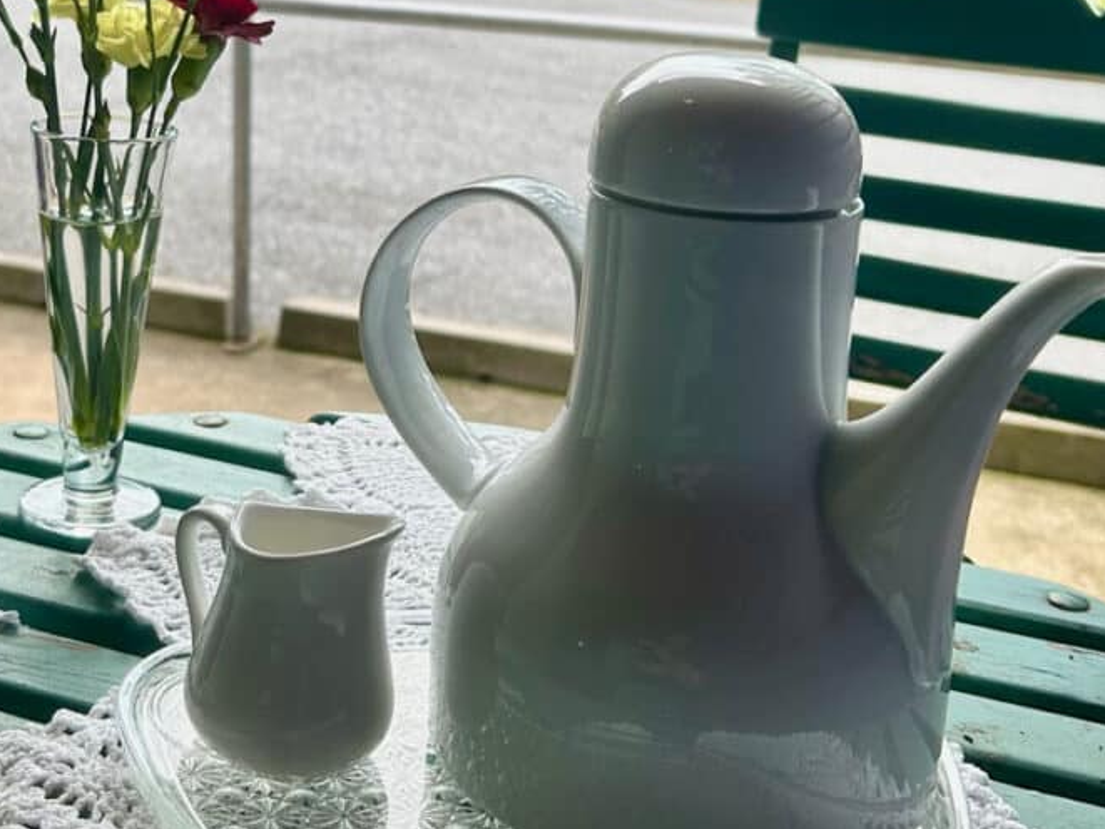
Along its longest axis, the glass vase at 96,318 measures 5.9 in.
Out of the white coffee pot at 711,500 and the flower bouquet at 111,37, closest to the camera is the white coffee pot.
